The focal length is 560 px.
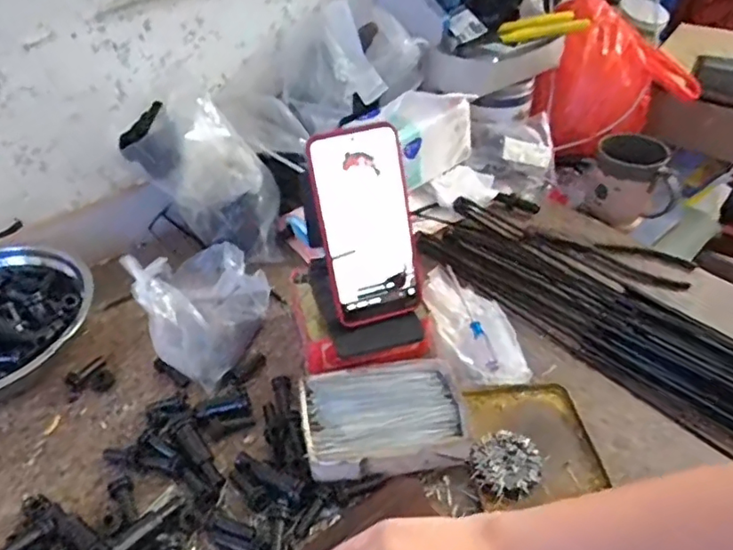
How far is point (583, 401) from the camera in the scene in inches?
20.08

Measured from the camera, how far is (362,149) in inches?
18.00

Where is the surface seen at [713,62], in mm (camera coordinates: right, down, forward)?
(535, -327, 888)

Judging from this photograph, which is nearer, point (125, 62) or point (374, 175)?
point (374, 175)

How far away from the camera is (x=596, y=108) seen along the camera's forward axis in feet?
2.84

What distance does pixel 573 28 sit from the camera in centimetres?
78.0

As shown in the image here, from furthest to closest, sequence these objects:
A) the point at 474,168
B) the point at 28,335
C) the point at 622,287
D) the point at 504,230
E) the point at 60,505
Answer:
the point at 474,168, the point at 504,230, the point at 622,287, the point at 28,335, the point at 60,505

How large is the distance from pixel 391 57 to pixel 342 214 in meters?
0.36

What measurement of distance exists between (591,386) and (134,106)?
22.82 inches

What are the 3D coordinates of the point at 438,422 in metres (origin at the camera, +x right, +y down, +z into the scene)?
(0.059, 0.122, 0.466)

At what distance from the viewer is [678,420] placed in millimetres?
490

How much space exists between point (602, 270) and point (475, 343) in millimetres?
204

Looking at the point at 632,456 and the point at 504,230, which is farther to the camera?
the point at 504,230

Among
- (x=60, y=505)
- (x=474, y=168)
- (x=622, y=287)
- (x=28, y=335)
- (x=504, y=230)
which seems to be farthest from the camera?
(x=474, y=168)

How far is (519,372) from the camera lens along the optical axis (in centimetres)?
51.7

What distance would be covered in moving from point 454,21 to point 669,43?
83.7cm

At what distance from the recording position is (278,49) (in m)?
0.76

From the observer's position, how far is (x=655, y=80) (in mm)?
827

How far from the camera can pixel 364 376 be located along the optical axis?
0.49m

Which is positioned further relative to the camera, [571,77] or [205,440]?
[571,77]

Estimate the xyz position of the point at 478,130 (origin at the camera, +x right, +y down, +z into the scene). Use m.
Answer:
(0.153, -0.198, 0.777)

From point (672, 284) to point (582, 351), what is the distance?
0.502 ft

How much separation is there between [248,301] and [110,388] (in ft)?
0.51
